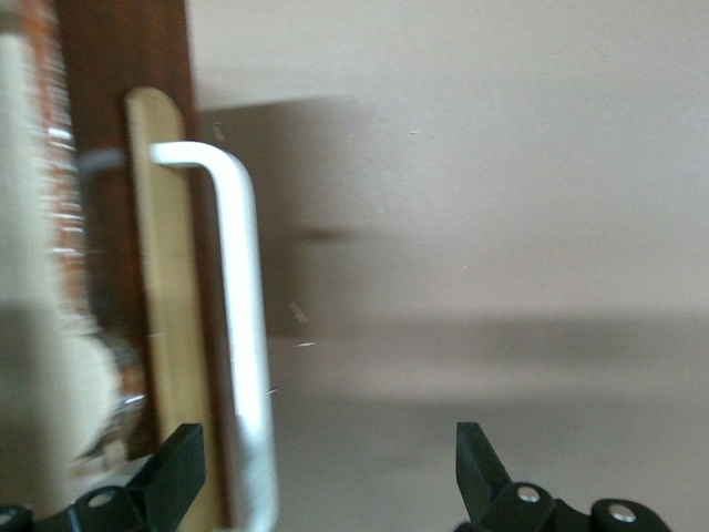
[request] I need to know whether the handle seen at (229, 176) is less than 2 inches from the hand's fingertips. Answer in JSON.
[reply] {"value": false}
